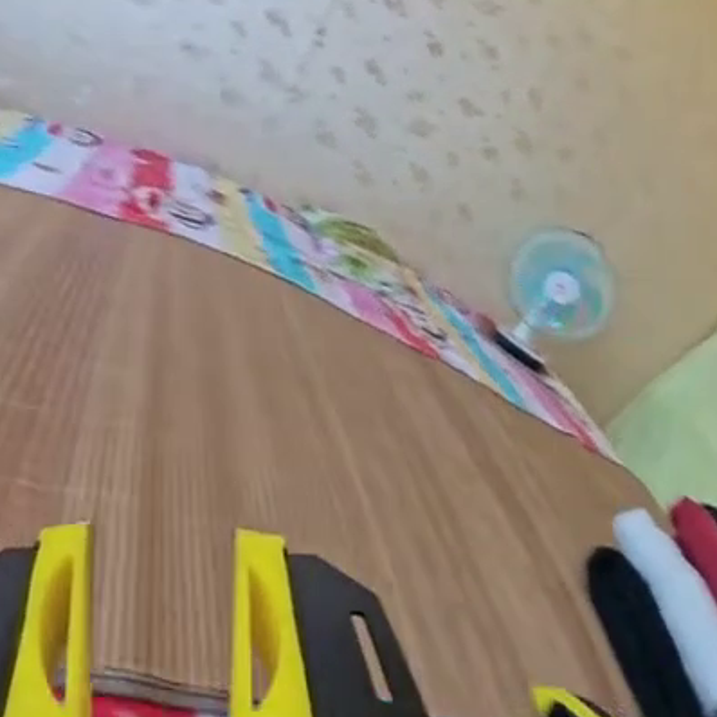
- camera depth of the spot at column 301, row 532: 41.9 cm
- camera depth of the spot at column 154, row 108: 145.2 cm
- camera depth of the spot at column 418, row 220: 183.6 cm
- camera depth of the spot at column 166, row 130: 149.0 cm
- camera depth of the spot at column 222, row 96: 149.7 cm
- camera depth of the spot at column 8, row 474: 29.1 cm
